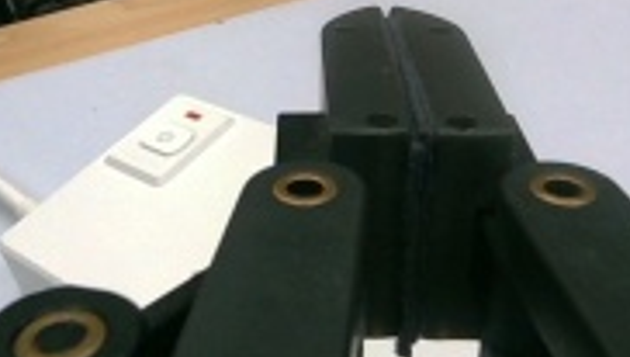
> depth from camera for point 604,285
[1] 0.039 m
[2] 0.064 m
[2] 0.064 m
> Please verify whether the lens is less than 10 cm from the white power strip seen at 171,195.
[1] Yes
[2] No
[2] No
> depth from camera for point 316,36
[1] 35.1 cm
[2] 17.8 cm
[1] 35.1 cm
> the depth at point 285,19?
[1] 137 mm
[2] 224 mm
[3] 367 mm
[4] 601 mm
[3] 367 mm
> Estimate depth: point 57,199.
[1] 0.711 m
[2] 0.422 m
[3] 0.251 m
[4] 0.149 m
[3] 0.251 m
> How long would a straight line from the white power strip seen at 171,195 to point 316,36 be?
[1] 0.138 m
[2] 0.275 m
[1] 0.138 m
